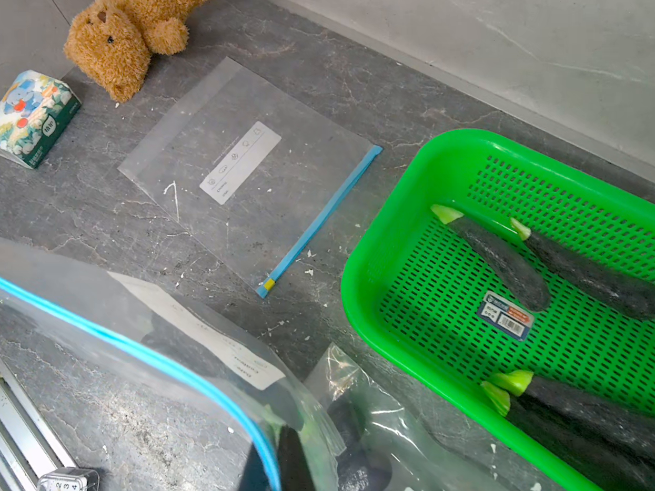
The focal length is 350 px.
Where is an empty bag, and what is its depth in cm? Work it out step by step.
Location: (247, 171)
Edge pixels: (190, 233), (296, 100)
Apparent size = √((296 - 190)² + (233 - 100)²) = 170 px
Actual size ≈ 26.1 cm
Distance = focal length × actual size / apparent size = 350 × 26.1 / 170 = 53.7 cm
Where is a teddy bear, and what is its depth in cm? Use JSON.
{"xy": [132, 19], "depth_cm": 59.4}
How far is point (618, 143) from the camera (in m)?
0.472
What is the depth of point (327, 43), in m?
0.605
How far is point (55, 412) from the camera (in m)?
0.451
